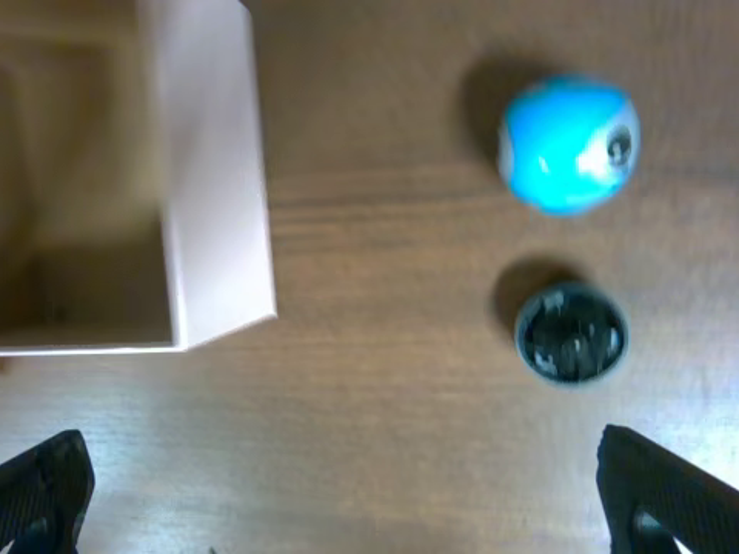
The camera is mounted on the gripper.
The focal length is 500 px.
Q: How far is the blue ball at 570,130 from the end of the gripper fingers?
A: 17.9 cm.
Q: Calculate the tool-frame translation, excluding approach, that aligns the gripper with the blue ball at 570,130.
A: Right by 9.9 cm, up by 4.0 cm.
